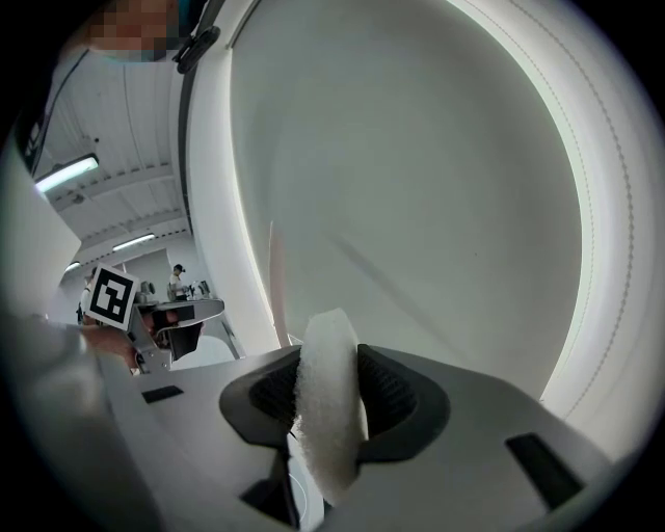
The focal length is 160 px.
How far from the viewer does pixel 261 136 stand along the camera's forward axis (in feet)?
1.110

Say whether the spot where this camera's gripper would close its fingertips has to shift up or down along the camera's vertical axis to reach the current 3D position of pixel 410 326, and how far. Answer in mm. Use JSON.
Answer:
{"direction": "down", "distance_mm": 37}

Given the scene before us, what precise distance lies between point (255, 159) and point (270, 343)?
71.4 cm

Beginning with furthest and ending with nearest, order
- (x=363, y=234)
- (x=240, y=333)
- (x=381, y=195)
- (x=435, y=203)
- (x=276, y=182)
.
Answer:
(x=240, y=333)
(x=276, y=182)
(x=363, y=234)
(x=381, y=195)
(x=435, y=203)

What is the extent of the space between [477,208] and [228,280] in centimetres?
72.0

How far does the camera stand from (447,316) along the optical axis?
6.70 inches

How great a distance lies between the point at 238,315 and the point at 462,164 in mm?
749

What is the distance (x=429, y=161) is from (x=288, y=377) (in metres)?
0.228

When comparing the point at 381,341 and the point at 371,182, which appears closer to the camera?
the point at 371,182

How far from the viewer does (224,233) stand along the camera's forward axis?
555mm

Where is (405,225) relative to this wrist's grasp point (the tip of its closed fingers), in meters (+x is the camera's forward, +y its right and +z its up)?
(0.073, 0.094, 0.102)

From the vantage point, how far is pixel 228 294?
547mm

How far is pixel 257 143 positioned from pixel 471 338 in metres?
0.634

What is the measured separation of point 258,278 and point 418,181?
647mm

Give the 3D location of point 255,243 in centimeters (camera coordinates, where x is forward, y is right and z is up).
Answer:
(55.1, -29.8, 8.3)

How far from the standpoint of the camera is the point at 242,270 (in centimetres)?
59.0

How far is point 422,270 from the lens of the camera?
18.1cm

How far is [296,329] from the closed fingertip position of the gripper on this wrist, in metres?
0.444

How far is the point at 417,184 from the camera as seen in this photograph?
0.510 ft

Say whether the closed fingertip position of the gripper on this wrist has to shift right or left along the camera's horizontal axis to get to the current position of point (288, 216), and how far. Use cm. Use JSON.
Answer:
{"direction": "left", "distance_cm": 9.9}

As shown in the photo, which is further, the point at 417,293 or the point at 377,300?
the point at 377,300

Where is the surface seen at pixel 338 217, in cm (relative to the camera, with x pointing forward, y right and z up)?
(24.8, 0.6, 7.8)

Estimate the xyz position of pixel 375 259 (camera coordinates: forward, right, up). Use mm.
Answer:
(224, 60, 9)

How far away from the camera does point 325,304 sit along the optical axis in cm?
34.4

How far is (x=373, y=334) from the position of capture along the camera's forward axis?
0.269 meters

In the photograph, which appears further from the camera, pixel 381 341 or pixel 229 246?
pixel 229 246

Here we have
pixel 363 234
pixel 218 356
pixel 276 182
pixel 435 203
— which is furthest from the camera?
pixel 218 356
